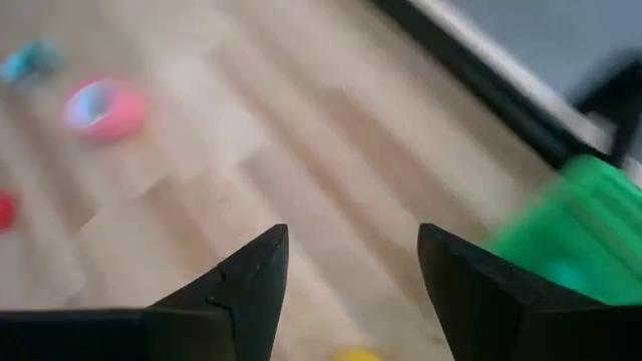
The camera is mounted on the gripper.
1. Along the direction of approach, how far does the green basket @ (572,229) lie ahead of the tips? Roughly is fine.
10 centimetres
2. How far left/right must the TCP travel to sit in line with the green basket @ (572,229)? Roughly is fine.
right by 16 centimetres
